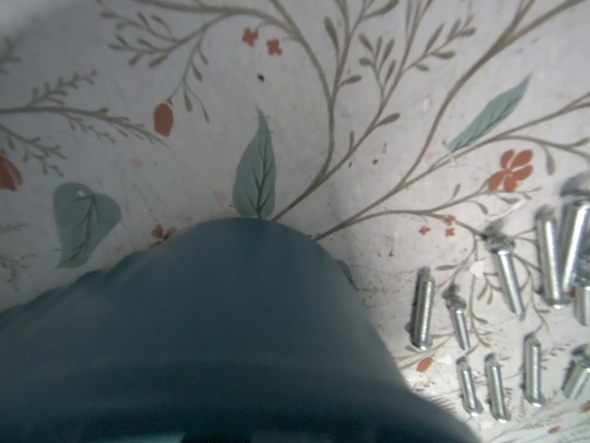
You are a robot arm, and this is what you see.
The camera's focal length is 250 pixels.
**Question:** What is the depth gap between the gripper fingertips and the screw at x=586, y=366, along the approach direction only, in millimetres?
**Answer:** 24 millimetres.

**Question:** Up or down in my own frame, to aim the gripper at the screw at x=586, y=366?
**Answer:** Down.

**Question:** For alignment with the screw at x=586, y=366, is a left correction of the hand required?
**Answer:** No.

